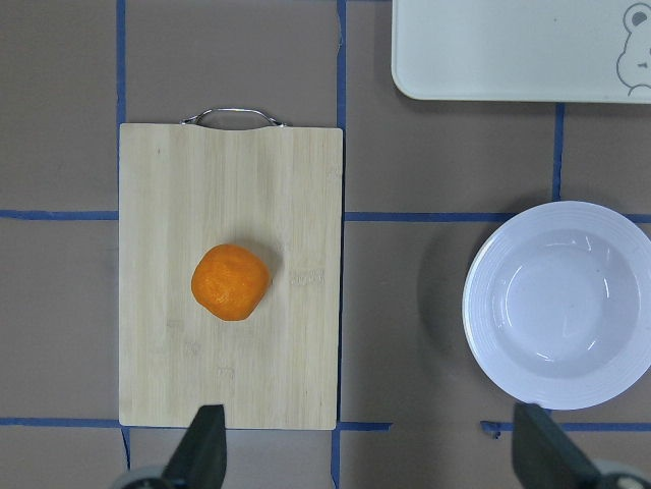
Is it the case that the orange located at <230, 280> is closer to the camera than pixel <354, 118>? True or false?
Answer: true
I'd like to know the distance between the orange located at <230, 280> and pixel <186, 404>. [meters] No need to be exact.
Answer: 0.17 meters
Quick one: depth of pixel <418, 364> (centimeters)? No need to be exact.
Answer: 53 centimeters from the camera.
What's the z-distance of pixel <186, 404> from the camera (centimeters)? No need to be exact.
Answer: Somewhere near 52 centimeters.
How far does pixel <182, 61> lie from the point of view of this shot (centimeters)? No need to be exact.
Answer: It's roughly 51 centimeters from the lens.
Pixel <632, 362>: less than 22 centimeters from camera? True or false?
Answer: false
